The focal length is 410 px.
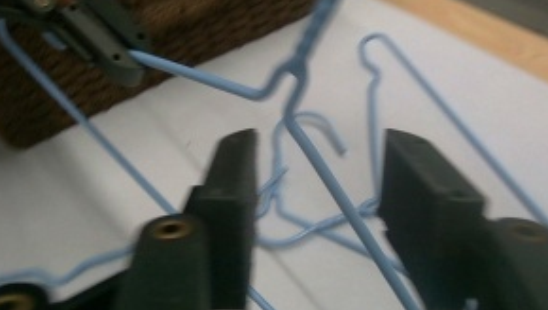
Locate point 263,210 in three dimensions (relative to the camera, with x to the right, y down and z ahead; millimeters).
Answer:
(-7, 40, 300)

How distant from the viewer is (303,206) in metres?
0.30

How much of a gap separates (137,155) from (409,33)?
305mm

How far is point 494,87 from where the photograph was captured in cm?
37.1

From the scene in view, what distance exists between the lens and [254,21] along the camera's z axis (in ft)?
1.40

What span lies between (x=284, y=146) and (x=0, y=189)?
231 mm

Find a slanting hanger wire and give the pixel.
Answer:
[337, 191]

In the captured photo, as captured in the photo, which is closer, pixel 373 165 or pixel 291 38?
pixel 373 165

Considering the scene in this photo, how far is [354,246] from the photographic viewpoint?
10.92 inches

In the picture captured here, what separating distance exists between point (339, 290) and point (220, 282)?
0.661ft

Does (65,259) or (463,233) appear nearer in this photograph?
(463,233)

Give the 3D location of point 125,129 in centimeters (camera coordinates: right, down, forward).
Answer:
(-13.2, -2.3, 37.0)

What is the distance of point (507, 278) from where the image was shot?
0.195 feet

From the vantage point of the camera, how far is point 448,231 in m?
0.07

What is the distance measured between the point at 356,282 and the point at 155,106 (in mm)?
241

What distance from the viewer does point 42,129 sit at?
0.36 metres

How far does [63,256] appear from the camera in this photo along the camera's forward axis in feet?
0.96

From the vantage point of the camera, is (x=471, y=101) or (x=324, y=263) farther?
(x=471, y=101)
